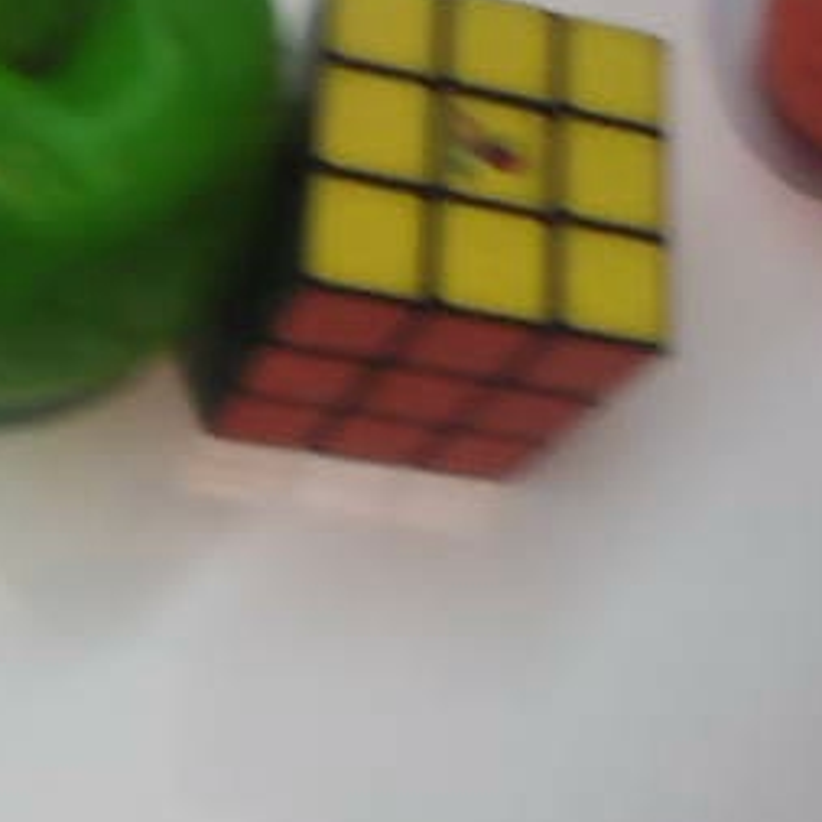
Q1. From the camera's view, would pushing the cube at (453,284) on its left side make it slide toward the green apple at (4,73)?
[A] no
[B] yes
A1. A

Q2. If the cube at (453,284) were turned to face the green apple at (4,73), would it be facing to the left or right in the photo?
[A] right
[B] left
A2. B

